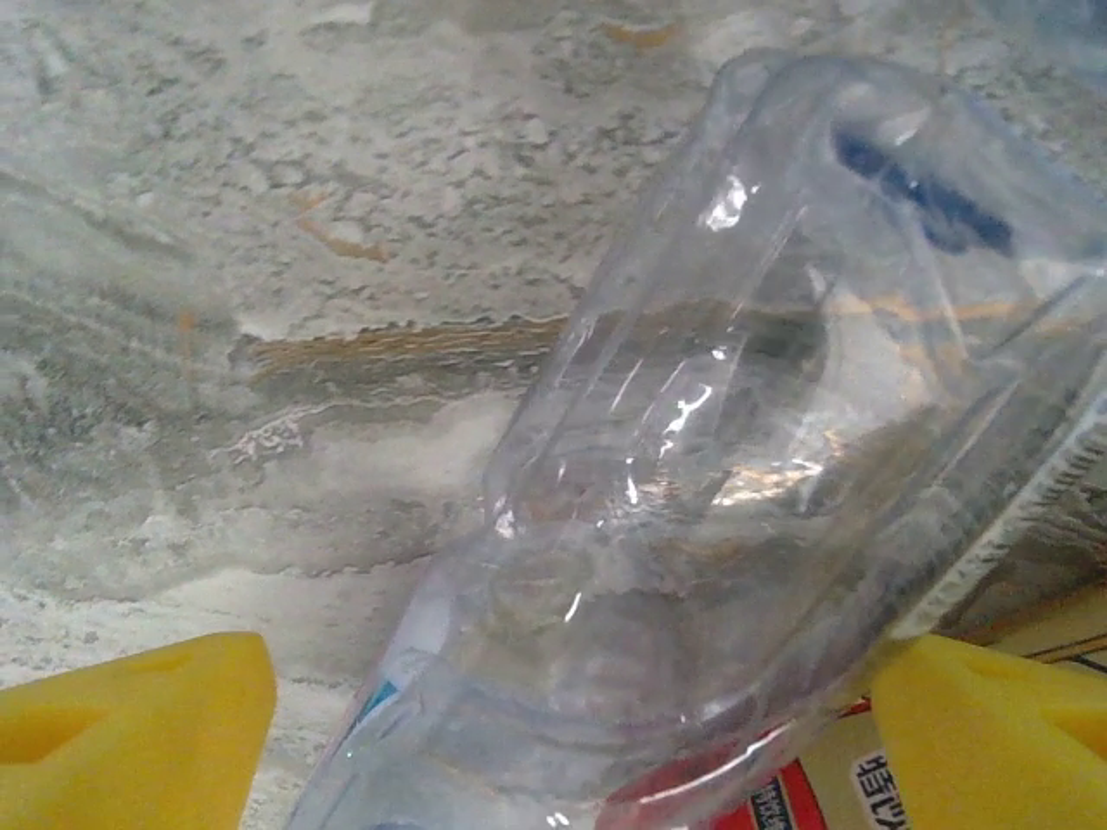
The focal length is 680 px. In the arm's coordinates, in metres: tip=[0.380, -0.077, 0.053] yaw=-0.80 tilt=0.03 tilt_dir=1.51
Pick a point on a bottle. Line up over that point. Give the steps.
Bottle: at (820, 388)
Spot straight below the gripper: (573, 555)
Gap right in the image ≈ 0.041 m
Gap up in the image ≈ 0.029 m
Image right, in the arm's axes = (cos(yaw), sin(yaw)) = (cos(-0.80), sin(-0.80)) = (0.697, -0.717)
Image up, in the arm's axes = (-sin(yaw), cos(yaw)) = (0.717, 0.697)
Move = gap right × image right + gap up × image up = 0.041 × (0.697, -0.717) + 0.029 × (0.717, 0.697) = (0.049, -0.009) m
New position = tip + move = (0.380, -0.077) + (0.049, -0.009) = (0.429, -0.086) m
Distance to move = √(0.049² + (-0.009)²) = 0.050 m
Lined up already (within 0.02 m)? 0.050 ≥ 0.02, so no
